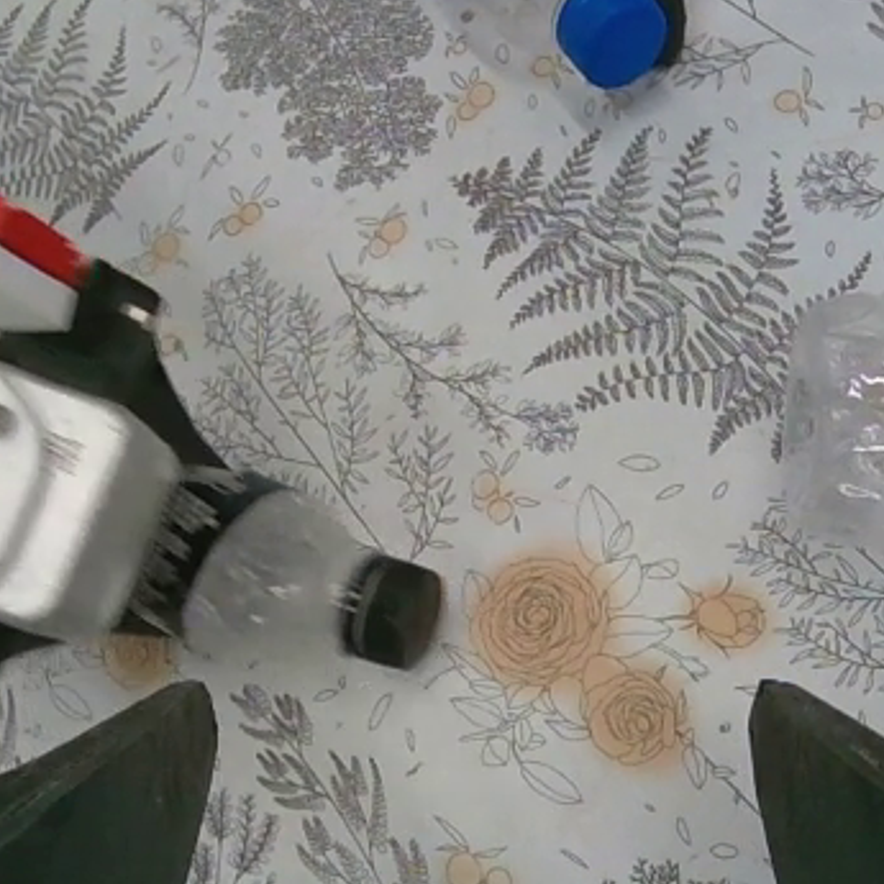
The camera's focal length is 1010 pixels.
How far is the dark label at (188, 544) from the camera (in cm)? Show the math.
Actual span: about 5.0 cm
Endpoints: (138, 615), (241, 471)
Span in the image = sqrt((241 - 138)^2 + (615 - 471)^2) = 177 px
Depth = focal length * actual span / span in the image = 1010 * 5.0 / 177 = 28.5 cm
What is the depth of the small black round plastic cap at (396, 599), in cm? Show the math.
Actual span: about 3.0 cm
Endpoints: (375, 663), (409, 561)
Span in the image = sqrt((409 - 375)^2 + (663 - 561)^2) = 108 px
Depth = focal length * actual span / span in the image = 1010 * 3.0 / 108 = 28.1 cm
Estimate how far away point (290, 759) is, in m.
0.319
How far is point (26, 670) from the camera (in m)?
0.356
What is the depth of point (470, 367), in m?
0.335
